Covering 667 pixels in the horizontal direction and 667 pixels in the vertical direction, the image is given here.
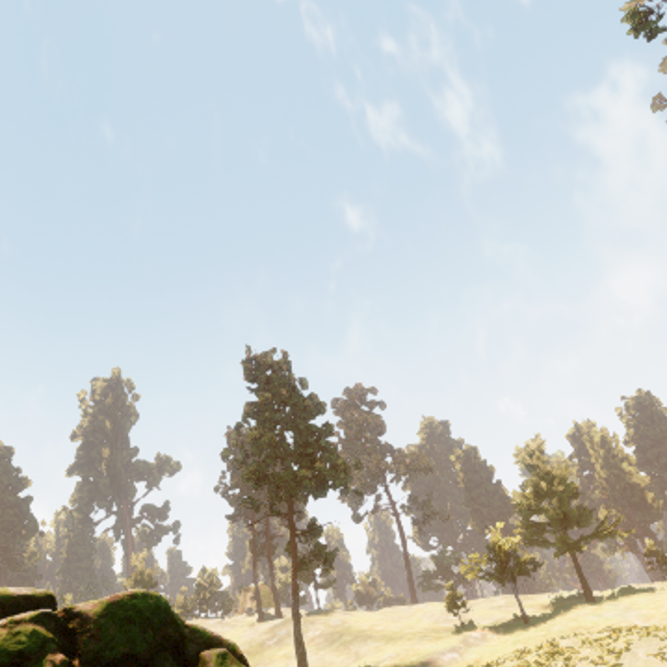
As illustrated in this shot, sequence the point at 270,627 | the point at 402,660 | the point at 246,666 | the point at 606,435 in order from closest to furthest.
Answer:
1. the point at 246,666
2. the point at 402,660
3. the point at 270,627
4. the point at 606,435

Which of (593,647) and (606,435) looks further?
(606,435)

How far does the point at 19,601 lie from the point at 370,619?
165ft

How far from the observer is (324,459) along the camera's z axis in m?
39.5

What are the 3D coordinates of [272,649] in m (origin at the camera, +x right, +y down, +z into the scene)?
(-5.41, 27.65, 47.91)

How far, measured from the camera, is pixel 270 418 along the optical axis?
39.6 m

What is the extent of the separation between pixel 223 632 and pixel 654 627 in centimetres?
4172

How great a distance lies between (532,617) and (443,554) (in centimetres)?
3128

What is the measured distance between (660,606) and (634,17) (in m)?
30.7

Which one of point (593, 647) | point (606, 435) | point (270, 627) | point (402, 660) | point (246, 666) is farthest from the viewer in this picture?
point (606, 435)

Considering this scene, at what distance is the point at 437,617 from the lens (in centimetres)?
5092

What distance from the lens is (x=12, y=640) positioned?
25.1 feet

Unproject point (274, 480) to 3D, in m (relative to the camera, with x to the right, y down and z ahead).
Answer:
(-4.01, 9.68, 37.34)

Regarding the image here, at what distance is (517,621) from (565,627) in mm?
10897

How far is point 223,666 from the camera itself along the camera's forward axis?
9.44 m

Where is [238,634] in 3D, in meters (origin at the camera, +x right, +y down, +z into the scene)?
(-9.64, 30.48, 55.27)

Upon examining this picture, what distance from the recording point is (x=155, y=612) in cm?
921

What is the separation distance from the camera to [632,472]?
7760cm

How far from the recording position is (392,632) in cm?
4638

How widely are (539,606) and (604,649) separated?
2097 centimetres

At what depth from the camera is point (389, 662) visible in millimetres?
37739

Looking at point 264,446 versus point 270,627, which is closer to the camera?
point 264,446

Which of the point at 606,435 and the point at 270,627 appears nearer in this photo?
the point at 270,627
